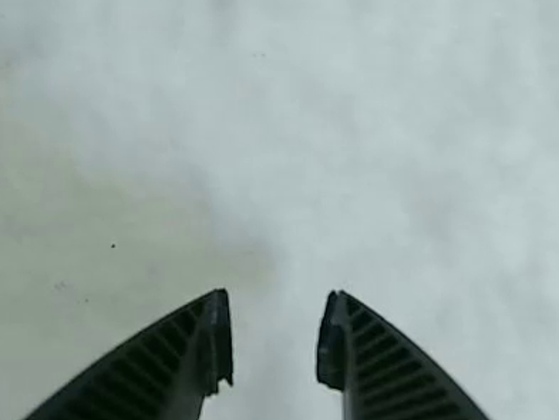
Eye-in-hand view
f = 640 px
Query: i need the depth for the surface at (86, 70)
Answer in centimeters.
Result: Roughly 14.1cm from the viewpoint.
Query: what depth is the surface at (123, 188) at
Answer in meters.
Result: Somewhere near 0.144m.
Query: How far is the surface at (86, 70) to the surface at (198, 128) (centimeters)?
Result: They're about 2.8cm apart.
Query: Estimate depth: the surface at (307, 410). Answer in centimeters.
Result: Roughly 15.0cm.
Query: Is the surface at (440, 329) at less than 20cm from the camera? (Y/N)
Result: Y.
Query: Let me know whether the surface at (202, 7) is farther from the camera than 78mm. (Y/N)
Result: Y.
